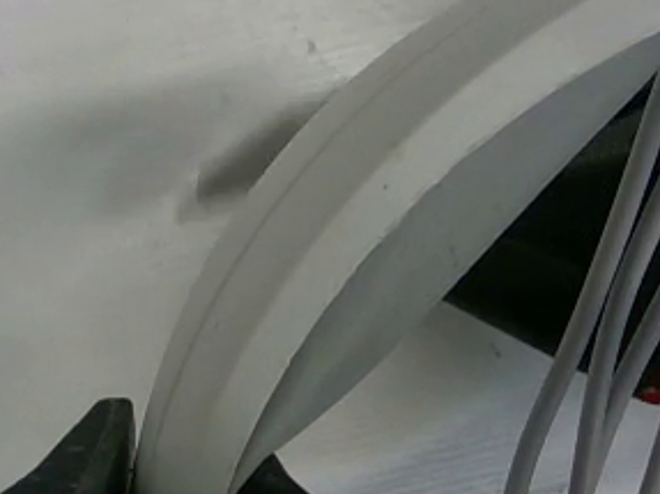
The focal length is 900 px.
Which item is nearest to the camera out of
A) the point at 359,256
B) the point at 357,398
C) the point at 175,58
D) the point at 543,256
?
the point at 359,256

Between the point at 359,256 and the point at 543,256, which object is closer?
the point at 359,256

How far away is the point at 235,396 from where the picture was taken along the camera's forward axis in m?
0.094

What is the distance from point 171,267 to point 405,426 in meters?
0.092

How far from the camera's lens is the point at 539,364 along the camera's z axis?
0.306 m

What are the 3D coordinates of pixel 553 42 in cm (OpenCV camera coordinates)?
(2.1, -2.0, 9.3)

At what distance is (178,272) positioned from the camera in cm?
26.8

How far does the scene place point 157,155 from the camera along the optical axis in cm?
26.5

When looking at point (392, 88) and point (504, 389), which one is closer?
point (392, 88)

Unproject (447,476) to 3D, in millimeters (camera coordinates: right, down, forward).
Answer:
(38, 76, 298)

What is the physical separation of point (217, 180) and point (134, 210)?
0.087 feet

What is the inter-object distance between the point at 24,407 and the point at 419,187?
19.9 centimetres

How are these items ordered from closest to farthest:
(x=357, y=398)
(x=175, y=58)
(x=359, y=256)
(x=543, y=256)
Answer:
(x=359, y=256)
(x=543, y=256)
(x=175, y=58)
(x=357, y=398)

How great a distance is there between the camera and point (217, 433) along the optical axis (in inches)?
3.72

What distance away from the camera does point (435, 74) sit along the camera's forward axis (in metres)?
0.097

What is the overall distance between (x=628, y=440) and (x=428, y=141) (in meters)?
0.251

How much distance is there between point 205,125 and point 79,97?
0.124 feet

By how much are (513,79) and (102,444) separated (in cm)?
7.0

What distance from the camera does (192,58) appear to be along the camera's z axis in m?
0.266

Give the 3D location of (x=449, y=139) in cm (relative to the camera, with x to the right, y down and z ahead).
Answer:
(1.1, -1.1, 9.3)

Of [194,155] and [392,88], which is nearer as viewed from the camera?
[392,88]

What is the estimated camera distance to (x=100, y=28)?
0.847ft

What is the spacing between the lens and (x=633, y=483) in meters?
0.316
